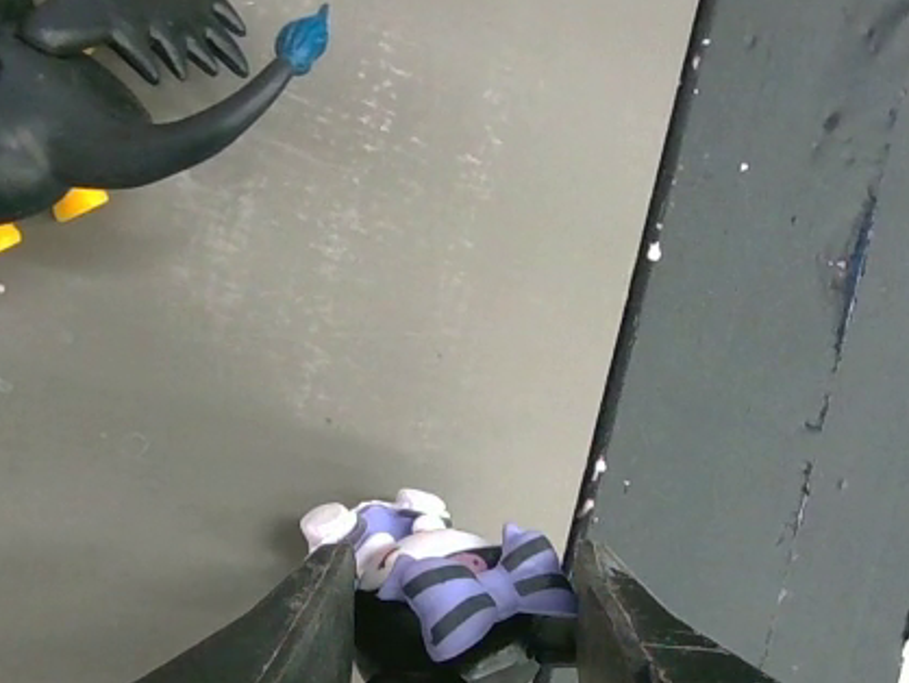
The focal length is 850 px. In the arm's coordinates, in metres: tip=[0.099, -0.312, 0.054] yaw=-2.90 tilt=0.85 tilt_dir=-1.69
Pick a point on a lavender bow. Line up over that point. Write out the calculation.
Lavender bow: at (459, 603)
Where the gripper would land: (464, 567)
Gap right in the picture ~ -0.007 m
Gap up in the picture ~ -0.002 m
Picture right, in the arm's axes = (cos(yaw), sin(yaw)) = (cos(-2.90), sin(-2.90)) = (-0.971, -0.239)
Picture up, in the arm's axes = (-sin(yaw), cos(yaw)) = (0.239, -0.971)
Move = gap right * picture right + gap up * picture up = -0.007 * (-0.971, -0.239) + (-0.002) * (0.239, -0.971) = (0.006, 0.004) m
Target = tip + move = (0.099, -0.312) + (0.006, 0.004) = (0.105, -0.308) m
Length of the move = sqrt(0.006**2 + 0.004**2) = 0.007 m
Lined up to begin with (within 0.02 m)? 0.007 < 0.02, so yes
